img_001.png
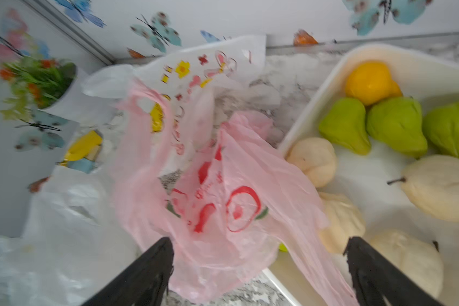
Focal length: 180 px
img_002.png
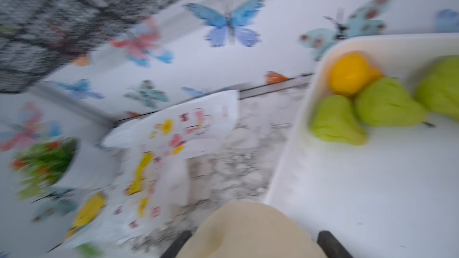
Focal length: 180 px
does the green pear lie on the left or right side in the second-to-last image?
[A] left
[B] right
B
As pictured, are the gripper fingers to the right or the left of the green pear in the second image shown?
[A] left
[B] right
A
